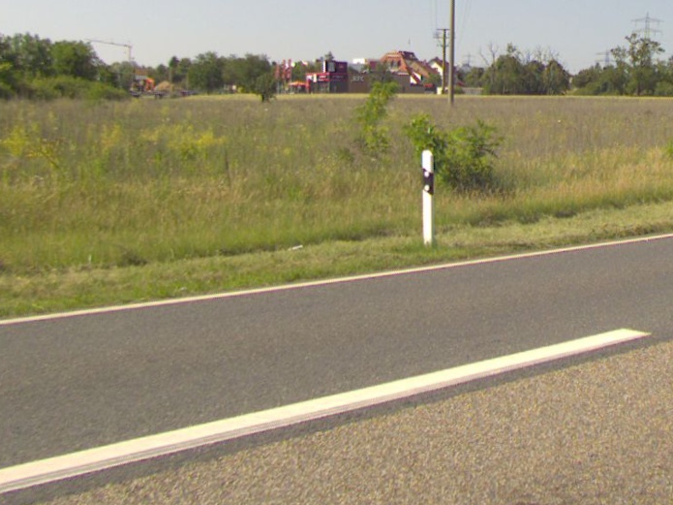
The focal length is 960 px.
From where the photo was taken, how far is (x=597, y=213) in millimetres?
14885

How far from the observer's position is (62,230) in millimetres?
12751

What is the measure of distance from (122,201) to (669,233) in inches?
305

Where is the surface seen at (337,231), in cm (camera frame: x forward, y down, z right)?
(1250, -27, 4)

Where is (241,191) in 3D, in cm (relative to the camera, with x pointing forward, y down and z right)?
(1523, -93, -143)

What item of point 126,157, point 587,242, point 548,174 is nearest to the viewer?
point 587,242

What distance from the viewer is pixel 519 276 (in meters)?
9.23

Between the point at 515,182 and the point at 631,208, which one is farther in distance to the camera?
the point at 515,182

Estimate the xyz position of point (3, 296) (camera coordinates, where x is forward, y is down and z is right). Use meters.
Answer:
(8.79, 0.32, -2.79)

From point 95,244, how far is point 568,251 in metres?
5.27

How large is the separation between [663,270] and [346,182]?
7.89 meters

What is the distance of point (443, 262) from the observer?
10167 millimetres

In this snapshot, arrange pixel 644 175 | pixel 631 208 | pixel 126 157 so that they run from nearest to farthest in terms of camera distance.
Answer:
pixel 631 208
pixel 644 175
pixel 126 157

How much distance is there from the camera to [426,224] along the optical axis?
36.8 ft

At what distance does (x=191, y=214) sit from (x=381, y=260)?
4.29 metres

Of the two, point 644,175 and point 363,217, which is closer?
point 363,217

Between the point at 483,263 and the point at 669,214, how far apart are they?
5.30m

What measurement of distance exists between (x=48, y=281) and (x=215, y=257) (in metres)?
2.02

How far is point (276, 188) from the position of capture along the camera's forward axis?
51.3 ft

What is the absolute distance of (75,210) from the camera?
13.1 m

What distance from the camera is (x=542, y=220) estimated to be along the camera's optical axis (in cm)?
1423

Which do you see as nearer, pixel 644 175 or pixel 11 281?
pixel 11 281

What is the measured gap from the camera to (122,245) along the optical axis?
10912mm
